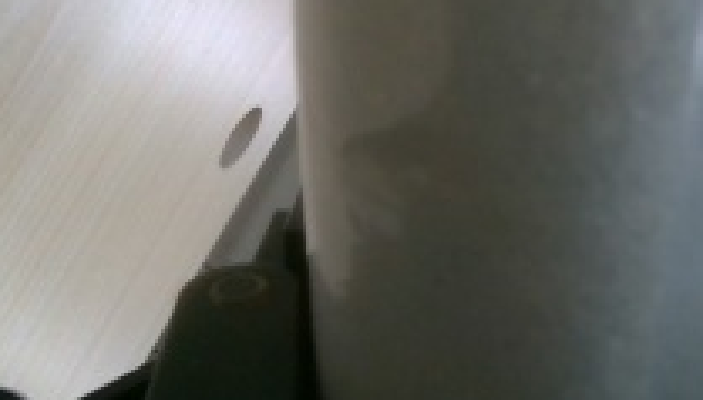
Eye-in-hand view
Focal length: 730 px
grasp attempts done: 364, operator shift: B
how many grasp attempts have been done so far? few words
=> 364 grasp attempts
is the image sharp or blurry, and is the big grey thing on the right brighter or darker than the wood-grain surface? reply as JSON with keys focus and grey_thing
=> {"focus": "blurry", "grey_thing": "darker"}
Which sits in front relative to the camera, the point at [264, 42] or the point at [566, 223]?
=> Should be the point at [566, 223].
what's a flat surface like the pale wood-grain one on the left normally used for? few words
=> setting things on
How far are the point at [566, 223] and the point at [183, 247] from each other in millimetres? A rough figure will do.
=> 517 mm or so.
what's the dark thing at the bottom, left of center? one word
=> Gripper
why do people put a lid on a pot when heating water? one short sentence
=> It keeps the heat in so the water boils faster.
